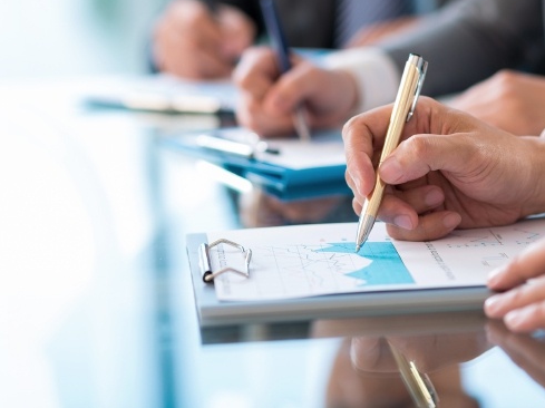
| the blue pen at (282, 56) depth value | 1436 mm |
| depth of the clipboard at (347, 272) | 975 mm |
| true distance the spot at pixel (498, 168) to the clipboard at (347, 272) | 132 mm |
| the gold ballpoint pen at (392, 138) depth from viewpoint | 1043 mm |
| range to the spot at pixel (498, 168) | 1031 mm |
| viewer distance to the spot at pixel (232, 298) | 942 mm |
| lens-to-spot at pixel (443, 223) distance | 1037 mm |
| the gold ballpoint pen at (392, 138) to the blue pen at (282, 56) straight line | 405 mm |
